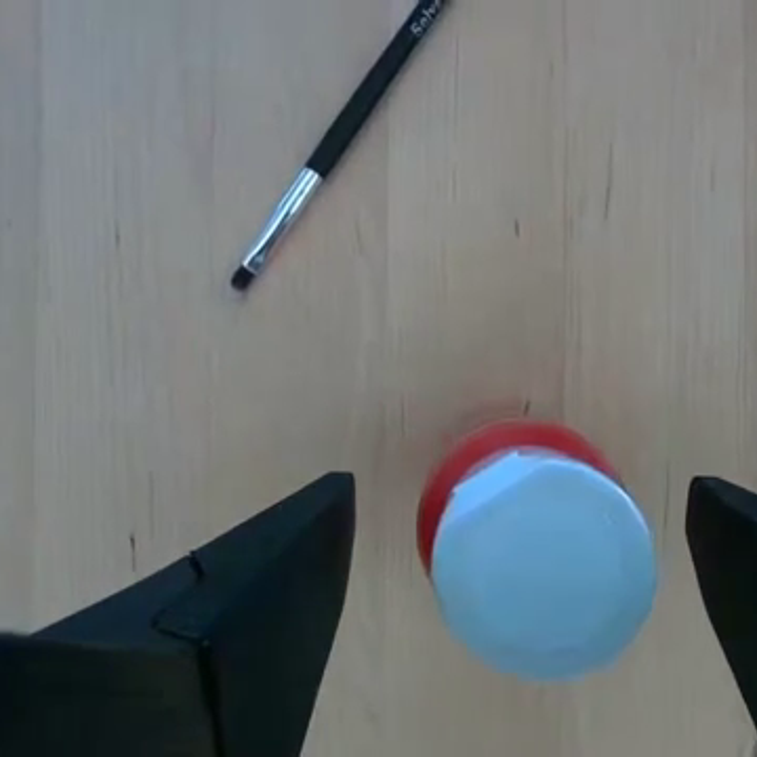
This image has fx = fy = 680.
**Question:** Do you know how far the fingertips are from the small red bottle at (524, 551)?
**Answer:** The fingertips are 3.0 centimeters from the small red bottle at (524, 551).

